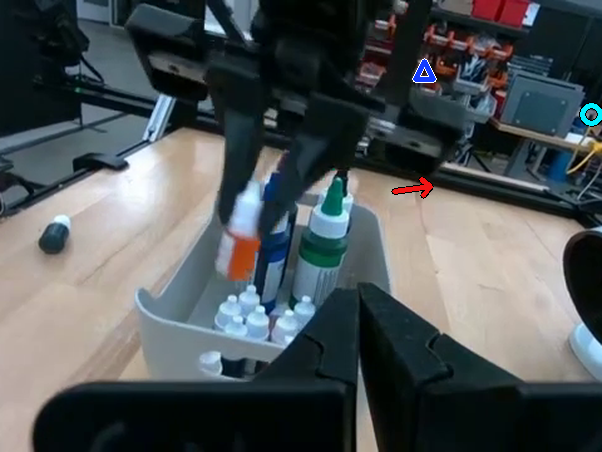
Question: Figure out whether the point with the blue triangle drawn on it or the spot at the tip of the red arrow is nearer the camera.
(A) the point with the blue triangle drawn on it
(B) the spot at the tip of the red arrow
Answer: B

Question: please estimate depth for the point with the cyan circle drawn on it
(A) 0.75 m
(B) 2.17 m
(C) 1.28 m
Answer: B

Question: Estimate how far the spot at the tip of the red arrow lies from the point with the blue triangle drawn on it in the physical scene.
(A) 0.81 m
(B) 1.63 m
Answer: B

